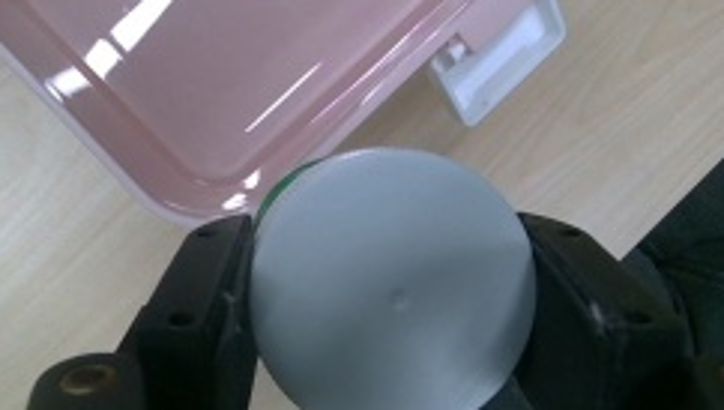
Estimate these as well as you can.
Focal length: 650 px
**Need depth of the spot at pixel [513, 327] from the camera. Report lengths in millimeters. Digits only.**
92

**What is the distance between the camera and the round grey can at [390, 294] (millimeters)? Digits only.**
89

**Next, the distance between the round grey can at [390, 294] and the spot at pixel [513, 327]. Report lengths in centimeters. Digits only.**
1.8

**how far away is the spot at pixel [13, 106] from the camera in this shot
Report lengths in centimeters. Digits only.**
26.9

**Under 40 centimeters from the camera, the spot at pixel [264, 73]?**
yep

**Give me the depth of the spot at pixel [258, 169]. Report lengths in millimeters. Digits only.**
294

